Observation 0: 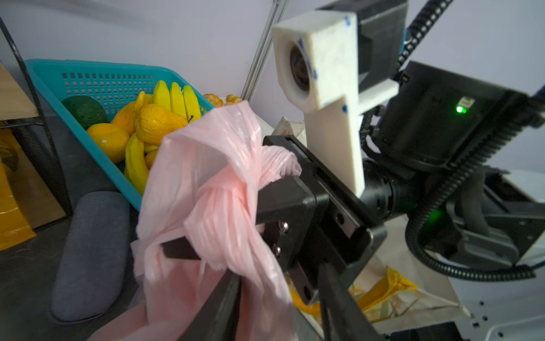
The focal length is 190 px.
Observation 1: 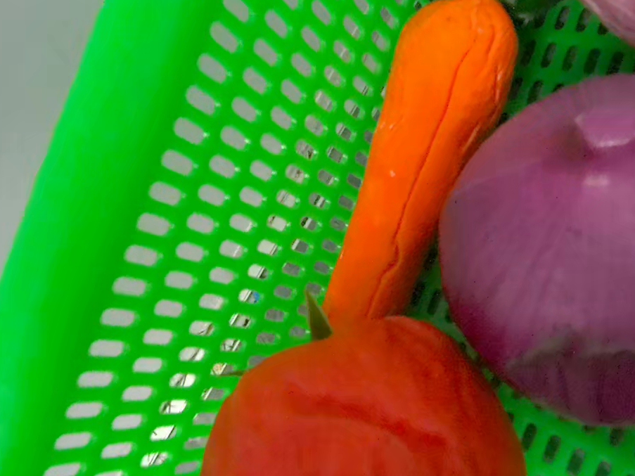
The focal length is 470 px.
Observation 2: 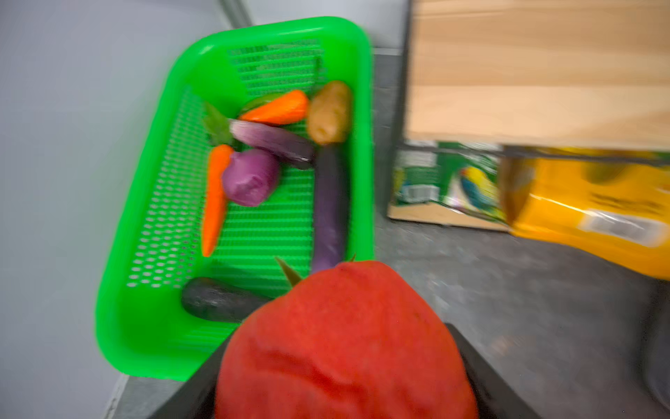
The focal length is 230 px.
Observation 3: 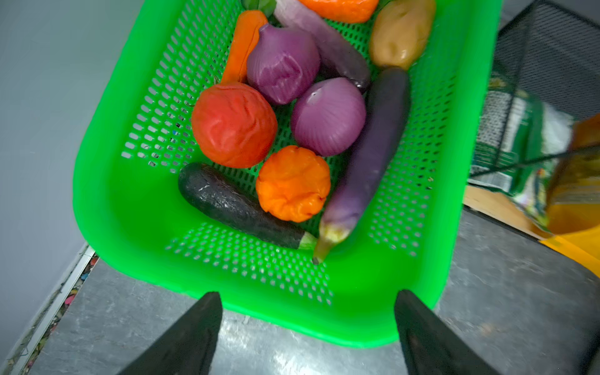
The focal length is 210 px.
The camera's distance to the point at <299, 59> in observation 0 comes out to 7.9 cm.
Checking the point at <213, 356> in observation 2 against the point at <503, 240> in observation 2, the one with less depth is the point at <213, 356> in observation 2.
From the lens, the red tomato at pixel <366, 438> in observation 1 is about 8.5 cm away.
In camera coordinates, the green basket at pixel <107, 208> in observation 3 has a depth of 14.4 cm.
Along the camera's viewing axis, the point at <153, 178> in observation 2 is 26.8 cm out.
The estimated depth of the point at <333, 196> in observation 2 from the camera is 26.7 cm.
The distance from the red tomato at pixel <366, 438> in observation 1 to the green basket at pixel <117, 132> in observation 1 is 7.8 cm.
